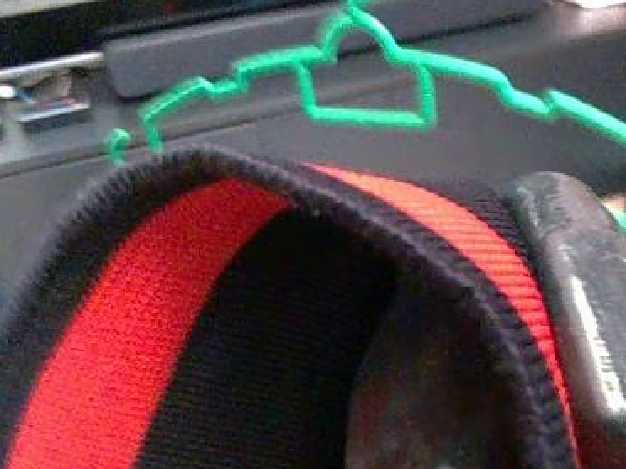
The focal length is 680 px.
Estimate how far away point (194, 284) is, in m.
0.077
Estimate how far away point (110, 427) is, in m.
0.077
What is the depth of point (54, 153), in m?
0.859
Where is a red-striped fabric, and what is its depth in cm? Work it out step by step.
Location: (110, 367)
Edges: (79, 311), (173, 363)
Size in pixels = √((173 - 79)² + (363 - 311)²) = 107 px
Actual size ≈ 1.2 cm
Distance from the camera = focal length × actual size / size in pixels = 680 × 1.2 / 107 = 7.6 cm
